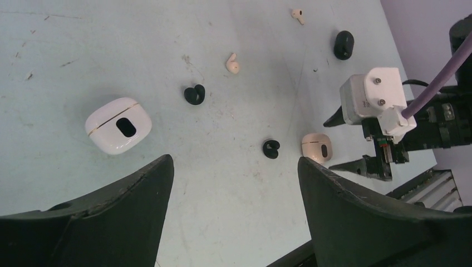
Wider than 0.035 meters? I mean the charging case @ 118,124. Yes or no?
yes
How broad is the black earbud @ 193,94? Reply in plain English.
roughly 0.024 meters
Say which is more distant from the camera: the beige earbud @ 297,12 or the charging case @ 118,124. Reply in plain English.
The beige earbud sits farther back.
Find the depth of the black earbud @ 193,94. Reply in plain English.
It's roughly 0.274 meters from the lens.
